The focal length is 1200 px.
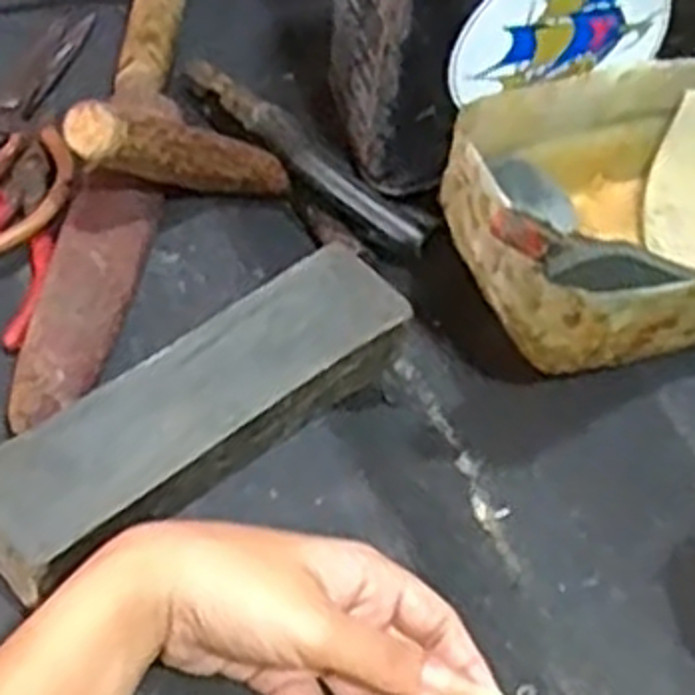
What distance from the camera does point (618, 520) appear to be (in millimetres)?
525

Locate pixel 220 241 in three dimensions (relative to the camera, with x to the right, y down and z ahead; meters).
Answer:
(-0.061, -0.051, 0.574)

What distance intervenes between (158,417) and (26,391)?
0.218ft

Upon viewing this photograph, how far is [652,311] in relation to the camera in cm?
49.6

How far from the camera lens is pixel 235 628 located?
0.398m

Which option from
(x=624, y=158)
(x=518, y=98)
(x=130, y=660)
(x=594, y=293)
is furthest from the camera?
(x=624, y=158)

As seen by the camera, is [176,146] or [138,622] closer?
[138,622]

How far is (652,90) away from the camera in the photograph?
577mm

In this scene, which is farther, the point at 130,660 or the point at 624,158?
the point at 624,158

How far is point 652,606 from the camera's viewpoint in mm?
511

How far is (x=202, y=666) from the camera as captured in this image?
42.3cm

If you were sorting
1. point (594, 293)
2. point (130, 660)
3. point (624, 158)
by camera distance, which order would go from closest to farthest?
point (130, 660)
point (594, 293)
point (624, 158)

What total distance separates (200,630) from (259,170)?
0.261 m

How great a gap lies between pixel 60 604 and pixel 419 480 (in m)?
0.181

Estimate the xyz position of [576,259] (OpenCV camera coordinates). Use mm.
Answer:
(84, -33, 451)

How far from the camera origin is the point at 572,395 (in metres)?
0.553

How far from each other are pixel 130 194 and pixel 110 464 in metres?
0.157

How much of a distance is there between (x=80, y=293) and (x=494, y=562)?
20.9cm

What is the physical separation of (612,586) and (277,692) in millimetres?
162

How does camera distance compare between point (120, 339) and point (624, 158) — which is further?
point (624, 158)

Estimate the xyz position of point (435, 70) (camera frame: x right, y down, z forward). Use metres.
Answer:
(0.039, -0.124, 0.533)

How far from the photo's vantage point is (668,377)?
0.547m

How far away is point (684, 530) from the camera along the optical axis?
517 millimetres
